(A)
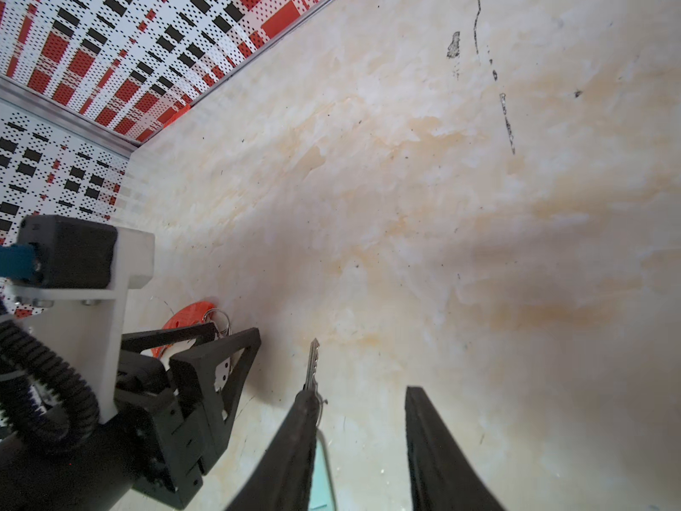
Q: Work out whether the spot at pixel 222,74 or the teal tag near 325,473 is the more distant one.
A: The spot at pixel 222,74, I'd say.
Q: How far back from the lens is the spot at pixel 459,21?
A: Estimated at 21 cm.
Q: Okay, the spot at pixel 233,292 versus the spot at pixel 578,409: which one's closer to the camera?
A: The spot at pixel 578,409 sits closer.
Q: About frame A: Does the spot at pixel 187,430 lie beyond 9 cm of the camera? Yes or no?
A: yes
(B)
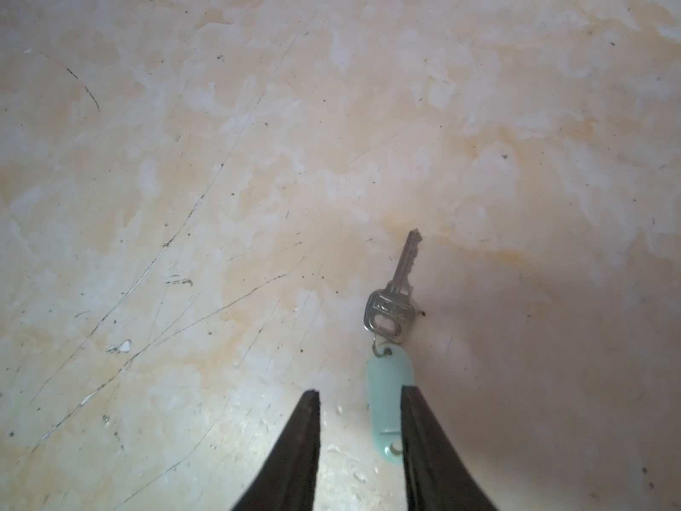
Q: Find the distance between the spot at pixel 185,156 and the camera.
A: 18 cm, roughly.
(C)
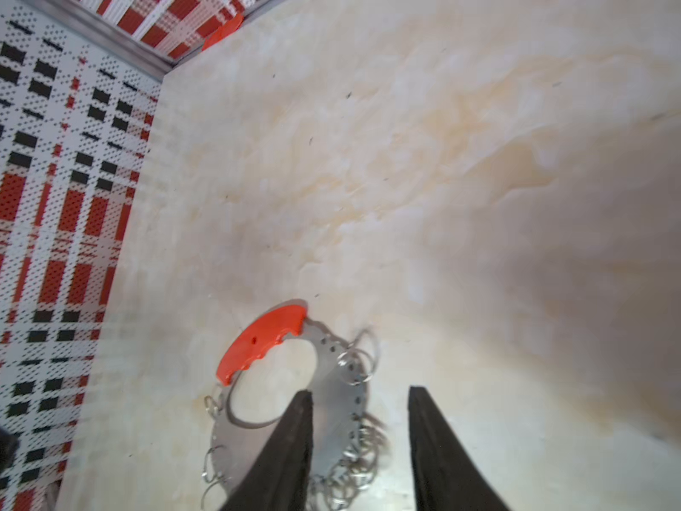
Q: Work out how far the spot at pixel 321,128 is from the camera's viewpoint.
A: Roughly 25 cm.
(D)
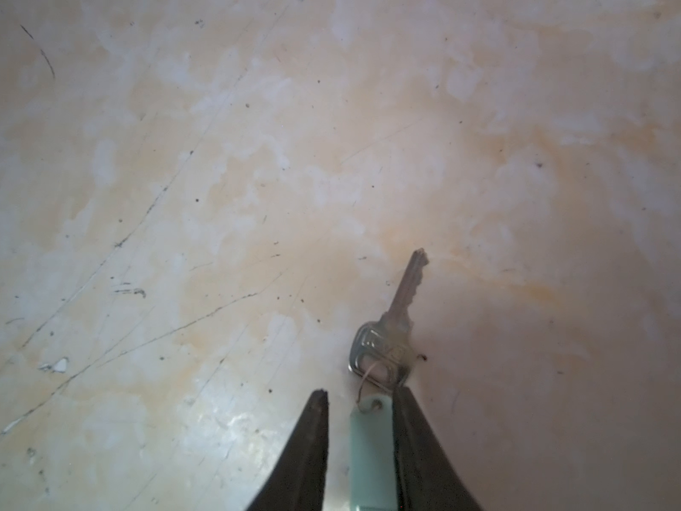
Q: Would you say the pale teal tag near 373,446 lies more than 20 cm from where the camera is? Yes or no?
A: no
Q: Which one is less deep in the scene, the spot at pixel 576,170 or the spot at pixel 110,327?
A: I'd say the spot at pixel 576,170.
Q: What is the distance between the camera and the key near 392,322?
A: It's about 11 cm away.
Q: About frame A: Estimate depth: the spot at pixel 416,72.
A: It's 22 cm away.
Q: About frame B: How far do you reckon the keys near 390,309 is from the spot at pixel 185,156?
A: Looks like 15 cm.
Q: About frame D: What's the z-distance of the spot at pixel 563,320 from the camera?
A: Estimated at 10 cm.
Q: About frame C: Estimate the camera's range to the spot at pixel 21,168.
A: It's about 48 cm away.
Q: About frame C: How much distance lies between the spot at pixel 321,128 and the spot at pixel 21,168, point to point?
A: Estimated: 53 cm.
